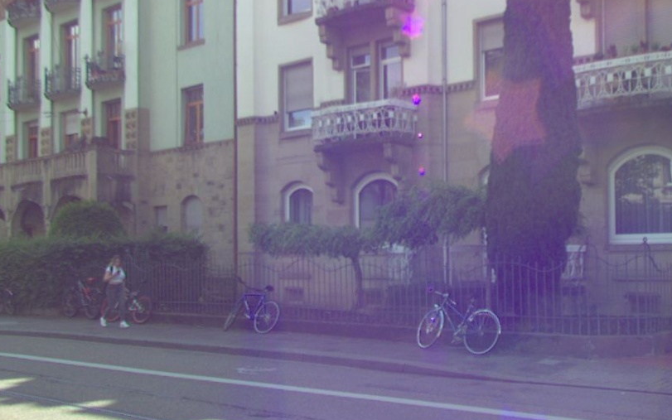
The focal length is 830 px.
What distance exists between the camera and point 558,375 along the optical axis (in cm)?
1089

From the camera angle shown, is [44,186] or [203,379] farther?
[44,186]

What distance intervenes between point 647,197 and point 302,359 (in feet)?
30.0

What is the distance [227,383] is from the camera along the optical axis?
10725 millimetres

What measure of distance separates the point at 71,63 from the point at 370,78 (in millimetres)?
16259

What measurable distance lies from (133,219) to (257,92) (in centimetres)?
716

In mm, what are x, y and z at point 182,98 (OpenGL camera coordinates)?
(-5257, 3747, -29607)

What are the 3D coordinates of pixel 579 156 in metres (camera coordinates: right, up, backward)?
(4.08, 0.88, -13.55)

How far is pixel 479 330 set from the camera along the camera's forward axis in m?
12.8

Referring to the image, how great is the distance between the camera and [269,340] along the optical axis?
15.6 metres

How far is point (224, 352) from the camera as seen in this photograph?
14214 millimetres

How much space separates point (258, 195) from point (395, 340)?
12652 mm

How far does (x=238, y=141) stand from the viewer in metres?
26.8

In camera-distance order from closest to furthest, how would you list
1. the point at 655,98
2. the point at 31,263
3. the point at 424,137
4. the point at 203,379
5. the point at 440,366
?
the point at 203,379, the point at 440,366, the point at 655,98, the point at 424,137, the point at 31,263

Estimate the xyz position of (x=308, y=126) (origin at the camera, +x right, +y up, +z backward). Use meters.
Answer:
(-0.79, 2.49, -25.83)

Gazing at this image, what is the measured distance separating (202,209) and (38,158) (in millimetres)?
10633

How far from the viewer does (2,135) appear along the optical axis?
3856 cm

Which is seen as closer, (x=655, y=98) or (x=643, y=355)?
(x=643, y=355)

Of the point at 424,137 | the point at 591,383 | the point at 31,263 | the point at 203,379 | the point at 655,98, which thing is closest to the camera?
the point at 591,383

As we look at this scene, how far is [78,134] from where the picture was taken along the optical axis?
3323cm

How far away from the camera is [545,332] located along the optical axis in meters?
12.6

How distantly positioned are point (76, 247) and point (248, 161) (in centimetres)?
600

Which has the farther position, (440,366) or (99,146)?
(99,146)
